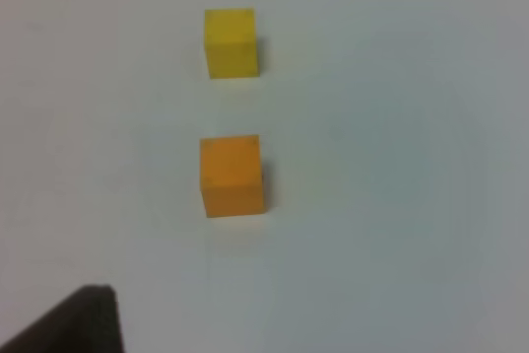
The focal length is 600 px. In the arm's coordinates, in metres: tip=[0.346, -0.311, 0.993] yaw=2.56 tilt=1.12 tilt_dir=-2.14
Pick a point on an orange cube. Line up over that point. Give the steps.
Orange cube: pixel (231, 176)
Going straight down, the gripper lands: below the image
Error right in the image ≈ -0.048 m
Error up in the image ≈ 0.189 m
Image right, in the arm's axes = (cos(yaw), sin(yaw)) = (cos(2.56), sin(2.56)) = (-0.836, 0.549)
Image up, in the arm's axes = (-sin(yaw), cos(yaw)) = (-0.549, -0.836)
Move = error right × image right + error up × image up = -0.048 × (-0.836, 0.549) + 0.189 × (-0.549, -0.836) = (-0.064, -0.184) m
Target = tip + move = (0.346, -0.311) + (-0.064, -0.184) = (0.282, -0.495) m
Length of the move = √((-0.064)² + (-0.184)²) = 0.195 m
Lined up before the move (within 0.02 m)? 0.195 ≥ 0.02, so no
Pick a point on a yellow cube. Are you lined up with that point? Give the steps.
Yellow cube: pixel (231, 42)
Going straight down, the gripper lands: below the image
Error right in the image ≈ -0.056 m
Error up in the image ≈ 0.316 m
Image right, in the arm's axes = (cos(yaw), sin(yaw)) = (cos(2.56), sin(2.56)) = (-0.836, 0.549)
Image up, in the arm's axes = (-sin(yaw), cos(yaw)) = (-0.549, -0.836)
Move = error right × image right + error up × image up = -0.056 × (-0.836, 0.549) + 0.316 × (-0.549, -0.836) = (-0.127, -0.295) m
Target = tip + move = (0.346, -0.311) + (-0.127, -0.295) = (0.219, -0.606) m
Length of the move = √((-0.127)² + (-0.295)²) = 0.321 m
Lined up (within 0.02 m)? 0.321 ≥ 0.02, so no
